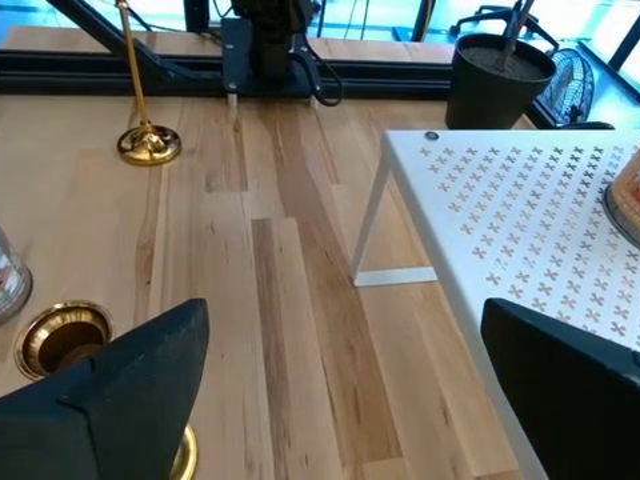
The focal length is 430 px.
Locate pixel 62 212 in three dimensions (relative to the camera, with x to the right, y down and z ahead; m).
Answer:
(-0.241, -0.026, 0.398)

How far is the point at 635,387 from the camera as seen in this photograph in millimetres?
64

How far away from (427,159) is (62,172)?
1.210 feet

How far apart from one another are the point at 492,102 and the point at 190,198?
36.4 cm

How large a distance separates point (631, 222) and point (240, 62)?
497 millimetres

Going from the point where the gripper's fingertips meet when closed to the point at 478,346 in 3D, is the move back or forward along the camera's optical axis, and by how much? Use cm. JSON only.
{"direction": "forward", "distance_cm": 7.5}

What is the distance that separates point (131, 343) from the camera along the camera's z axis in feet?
0.25

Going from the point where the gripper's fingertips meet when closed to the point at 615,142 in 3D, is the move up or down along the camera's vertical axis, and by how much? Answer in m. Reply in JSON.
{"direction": "up", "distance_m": 0.087}

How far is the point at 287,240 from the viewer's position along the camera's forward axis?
41.1 cm

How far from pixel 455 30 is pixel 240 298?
3.20 metres

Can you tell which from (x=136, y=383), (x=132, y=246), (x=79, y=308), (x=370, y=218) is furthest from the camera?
(x=132, y=246)

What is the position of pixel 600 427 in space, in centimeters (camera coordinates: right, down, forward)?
(4.6, 3.1, 7.1)

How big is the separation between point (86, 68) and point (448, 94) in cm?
46.8

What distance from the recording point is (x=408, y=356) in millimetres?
344

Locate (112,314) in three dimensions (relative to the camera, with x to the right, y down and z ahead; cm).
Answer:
(-16.4, 5.8, 33.7)

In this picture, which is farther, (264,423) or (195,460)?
(264,423)

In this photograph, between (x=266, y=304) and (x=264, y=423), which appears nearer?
(x=264, y=423)

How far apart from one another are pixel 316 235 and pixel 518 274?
233 millimetres

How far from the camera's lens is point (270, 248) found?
400 mm

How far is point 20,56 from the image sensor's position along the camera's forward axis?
0.53 m

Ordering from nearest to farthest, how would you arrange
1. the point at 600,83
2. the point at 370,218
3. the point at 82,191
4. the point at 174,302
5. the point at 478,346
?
the point at 478,346 → the point at 370,218 → the point at 174,302 → the point at 82,191 → the point at 600,83

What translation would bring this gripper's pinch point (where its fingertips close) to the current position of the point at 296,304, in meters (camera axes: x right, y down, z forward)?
(-0.029, 0.036, 0.255)

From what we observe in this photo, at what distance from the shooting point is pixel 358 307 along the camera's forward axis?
1.212 feet

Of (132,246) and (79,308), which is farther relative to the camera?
(132,246)

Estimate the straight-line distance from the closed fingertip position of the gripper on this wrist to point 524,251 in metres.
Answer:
0.15

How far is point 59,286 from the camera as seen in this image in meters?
0.35

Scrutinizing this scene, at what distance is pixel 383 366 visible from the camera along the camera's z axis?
336 millimetres
